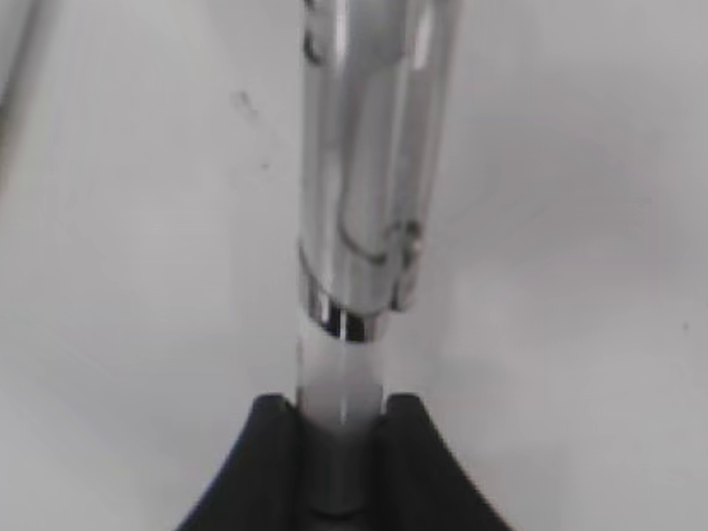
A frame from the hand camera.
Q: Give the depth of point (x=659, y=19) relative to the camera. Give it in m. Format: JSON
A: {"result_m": 0.12}
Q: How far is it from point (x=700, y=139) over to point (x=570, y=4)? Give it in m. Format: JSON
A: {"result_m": 0.03}
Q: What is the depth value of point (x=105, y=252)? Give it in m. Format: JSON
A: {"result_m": 0.13}
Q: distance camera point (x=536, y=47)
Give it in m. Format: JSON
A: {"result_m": 0.12}
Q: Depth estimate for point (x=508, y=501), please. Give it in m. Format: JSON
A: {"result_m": 0.15}
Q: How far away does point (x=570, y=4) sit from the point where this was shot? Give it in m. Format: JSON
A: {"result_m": 0.12}
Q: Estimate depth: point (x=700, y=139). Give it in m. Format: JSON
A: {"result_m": 0.12}
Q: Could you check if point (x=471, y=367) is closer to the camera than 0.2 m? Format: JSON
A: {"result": true}
